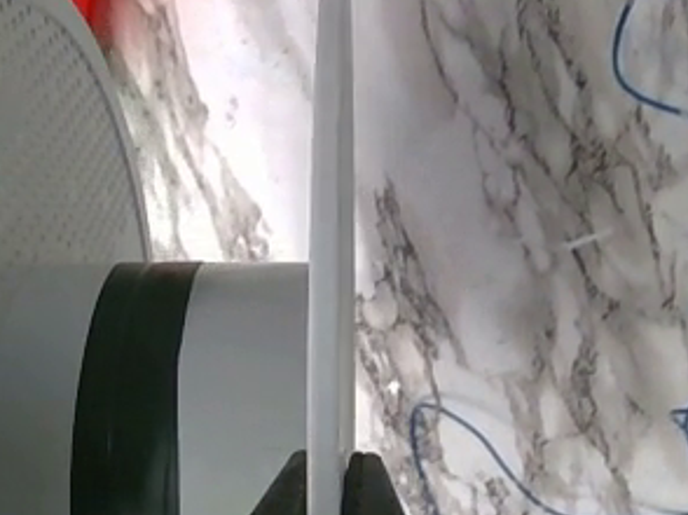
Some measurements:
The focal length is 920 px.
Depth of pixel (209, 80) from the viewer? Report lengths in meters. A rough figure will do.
0.38 m
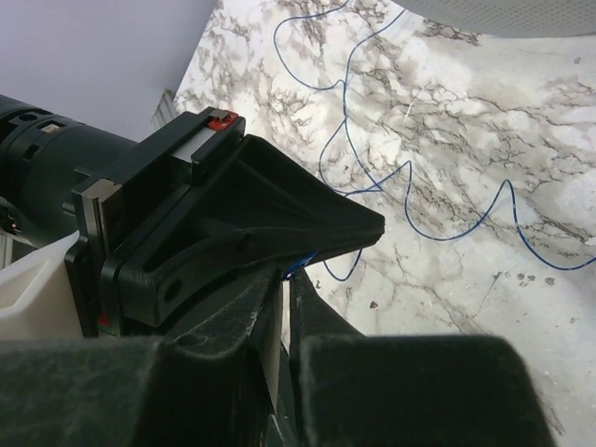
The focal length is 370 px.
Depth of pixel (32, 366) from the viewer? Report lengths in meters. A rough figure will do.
0.03 m
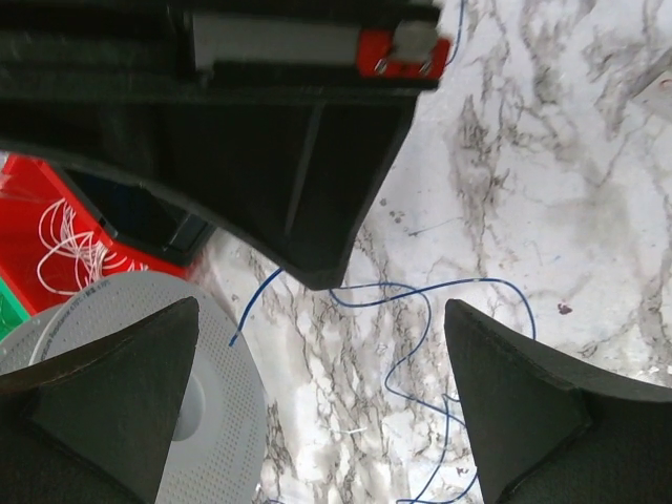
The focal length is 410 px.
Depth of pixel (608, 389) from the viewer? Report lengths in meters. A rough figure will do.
0.07 m
